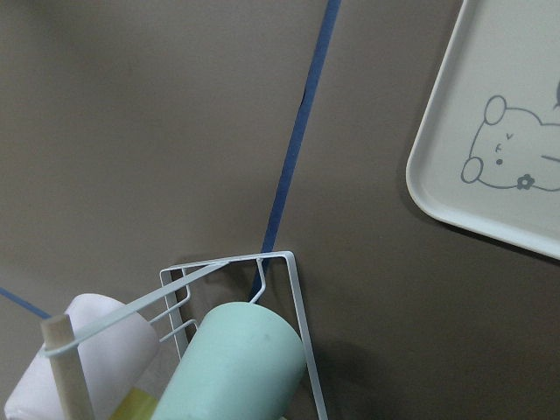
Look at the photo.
The spot at pixel (12,317) is at a depth of 0.48 m.
Looking through the camera, the spot at pixel (139,140) is about 0.38 m away.
Measured from the camera, the spot at pixel (356,130) is 0.31 m away.
Of the spot at pixel (111,66) and the spot at pixel (71,292), the one with the larger depth is the spot at pixel (71,292).
The depth of the spot at pixel (341,134) is 0.31 m.
From the spot at pixel (12,317) to the spot at pixel (71,292) it is 0.11 m.
Relative to the camera, the spot at pixel (377,148) sits at a depth of 0.30 m.
A string stretched from the spot at pixel (341,134) to the spot at pixel (111,66) would measure 0.23 m.
